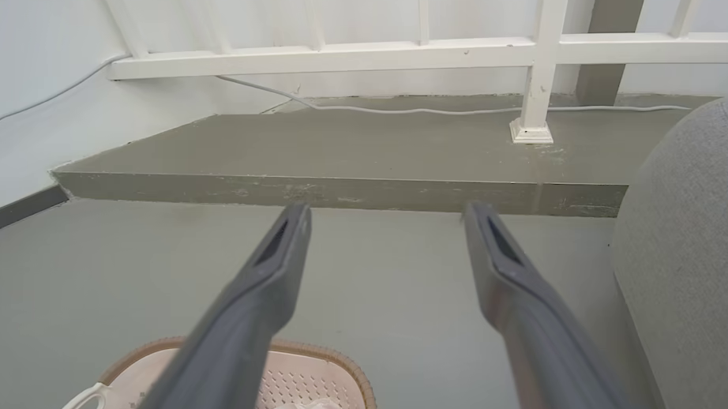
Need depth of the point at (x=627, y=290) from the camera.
I'd say 409 mm.
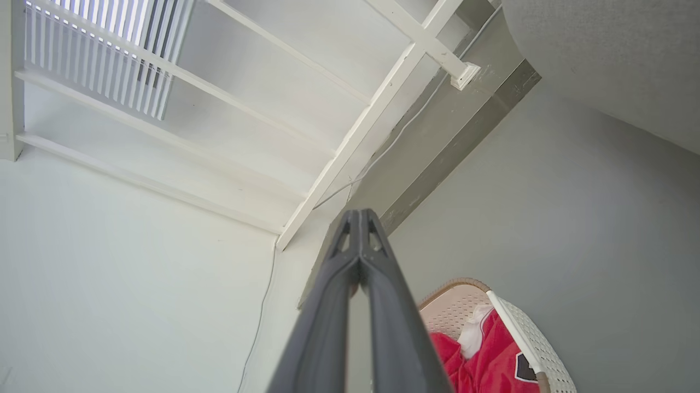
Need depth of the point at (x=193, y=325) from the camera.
I'd say 898 mm.
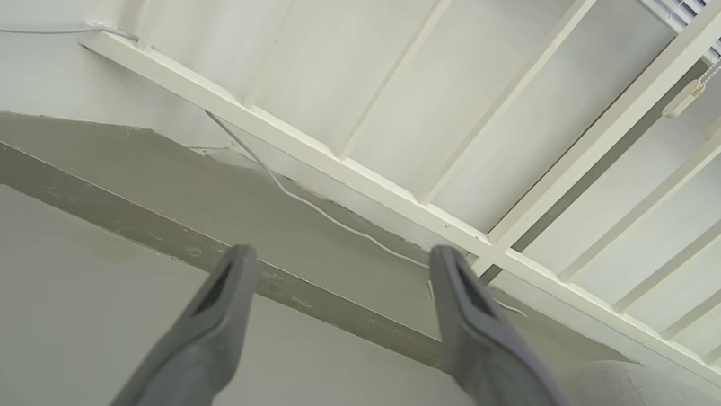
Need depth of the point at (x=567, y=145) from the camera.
I'd say 1090 mm.
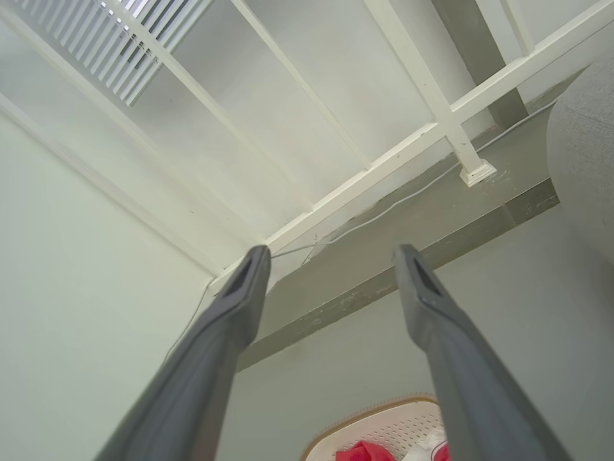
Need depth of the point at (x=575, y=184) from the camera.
I'd say 354 mm.
